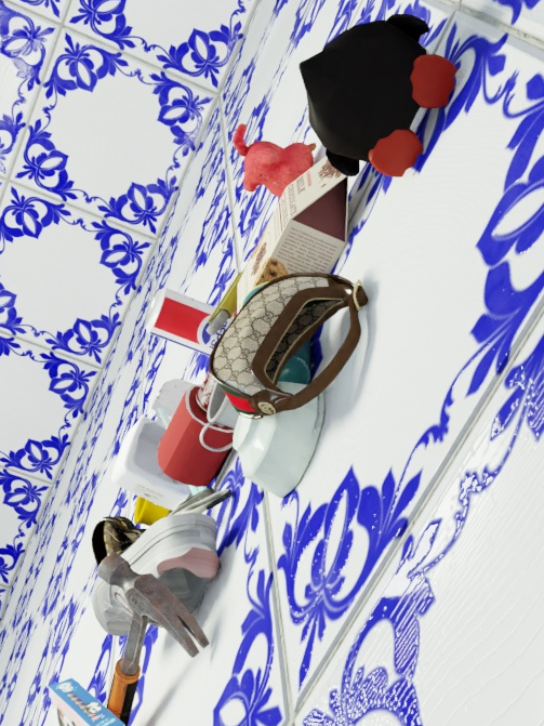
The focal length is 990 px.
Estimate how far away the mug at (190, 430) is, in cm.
125.5
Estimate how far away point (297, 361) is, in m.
1.019
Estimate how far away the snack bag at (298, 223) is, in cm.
112.7
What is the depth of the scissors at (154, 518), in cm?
118.5
